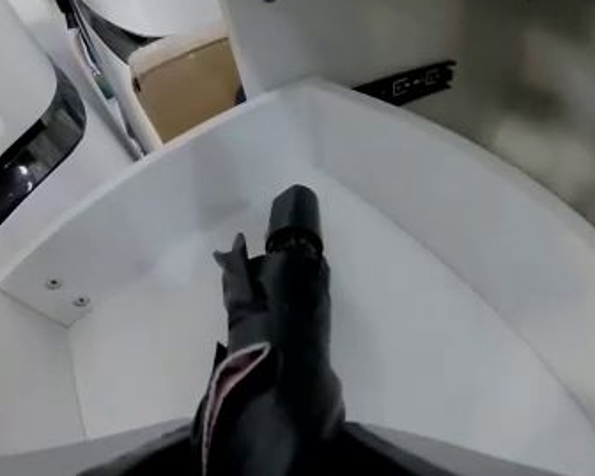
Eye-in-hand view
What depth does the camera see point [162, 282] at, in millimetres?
Around 207 millimetres.
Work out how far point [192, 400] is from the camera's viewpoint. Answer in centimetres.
14.5 centimetres, roughly.
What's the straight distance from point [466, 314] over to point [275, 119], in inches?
roughly 8.1 inches
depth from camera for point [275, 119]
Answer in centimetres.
22.1 centimetres, roughly.
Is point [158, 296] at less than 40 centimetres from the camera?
yes
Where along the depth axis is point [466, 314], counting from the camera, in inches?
I'd say 6.1 inches.
